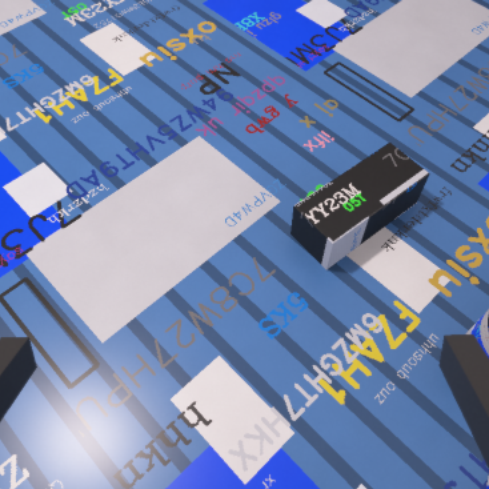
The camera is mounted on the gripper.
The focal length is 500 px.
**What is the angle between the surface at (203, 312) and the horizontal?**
0 degrees

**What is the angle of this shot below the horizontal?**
58 degrees

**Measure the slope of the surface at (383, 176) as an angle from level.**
0 degrees

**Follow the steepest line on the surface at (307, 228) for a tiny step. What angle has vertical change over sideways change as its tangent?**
89 degrees

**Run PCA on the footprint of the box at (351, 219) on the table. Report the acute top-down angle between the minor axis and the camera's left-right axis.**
54 degrees

